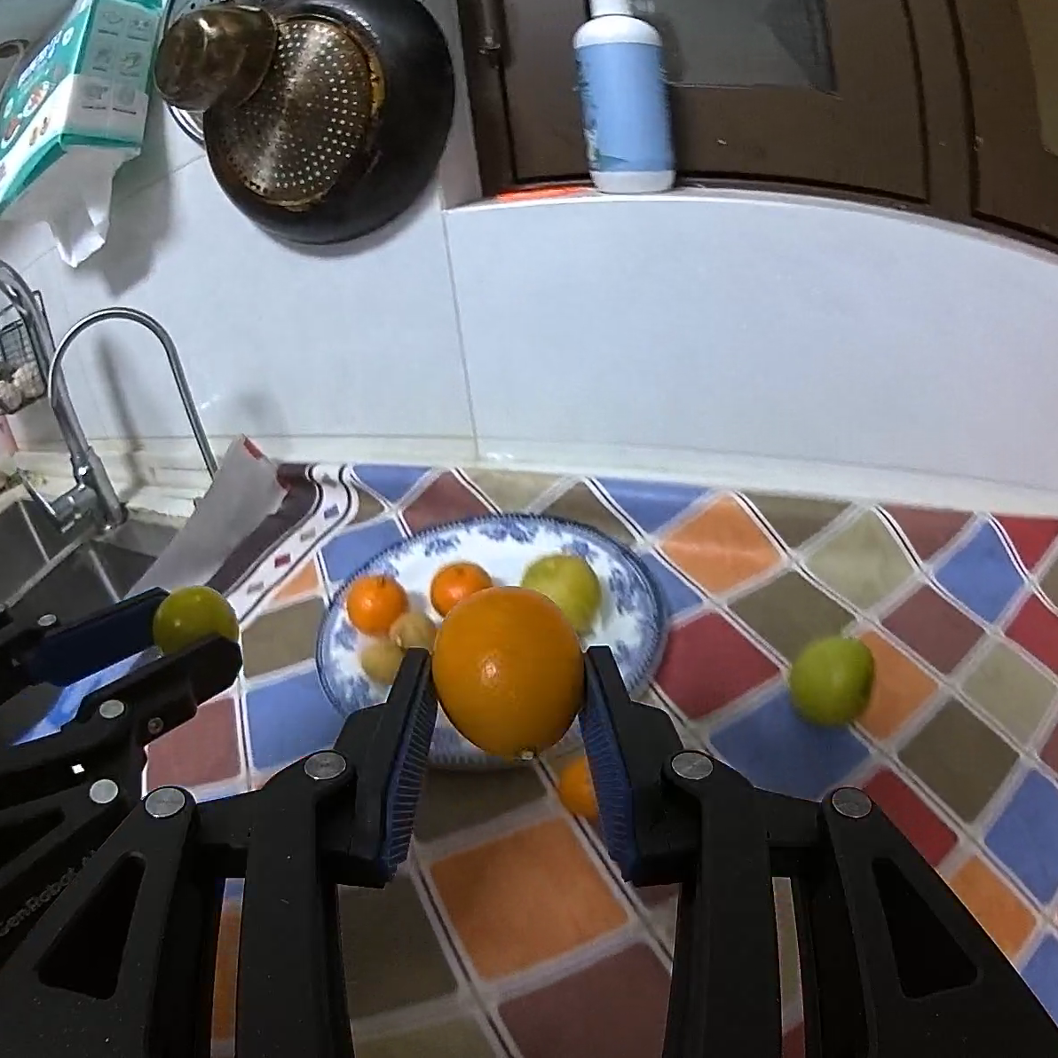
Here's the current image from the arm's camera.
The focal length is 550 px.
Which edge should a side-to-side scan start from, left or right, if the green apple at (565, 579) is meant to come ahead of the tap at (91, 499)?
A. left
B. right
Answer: B
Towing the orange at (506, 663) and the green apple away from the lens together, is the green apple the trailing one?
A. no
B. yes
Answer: A
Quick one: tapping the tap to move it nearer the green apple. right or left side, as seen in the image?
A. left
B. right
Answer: A
